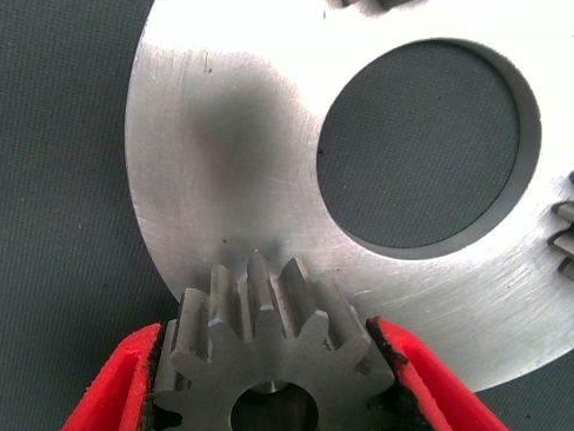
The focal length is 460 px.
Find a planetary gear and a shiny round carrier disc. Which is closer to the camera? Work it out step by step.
Planetary gear: pixel (269, 377), depth ≈ 7.3 cm
Shiny round carrier disc: pixel (222, 147), depth ≈ 9.9 cm
Compare the depths: 7.3 < 9.9
Closer: planetary gear
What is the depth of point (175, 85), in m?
0.10
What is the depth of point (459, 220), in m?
0.11
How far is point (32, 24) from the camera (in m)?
0.10
